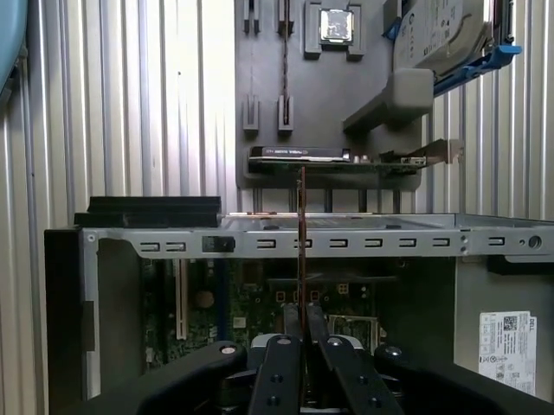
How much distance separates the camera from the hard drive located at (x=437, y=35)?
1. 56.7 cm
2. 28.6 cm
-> 2.
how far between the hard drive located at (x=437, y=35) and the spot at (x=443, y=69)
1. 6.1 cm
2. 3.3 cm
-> 2.
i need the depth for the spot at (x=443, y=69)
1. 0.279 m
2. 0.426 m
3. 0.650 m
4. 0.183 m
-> 1.
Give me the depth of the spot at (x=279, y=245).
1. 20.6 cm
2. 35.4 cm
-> 1.
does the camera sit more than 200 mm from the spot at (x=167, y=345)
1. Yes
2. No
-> 1.
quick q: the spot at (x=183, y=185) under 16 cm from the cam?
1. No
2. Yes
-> 1.
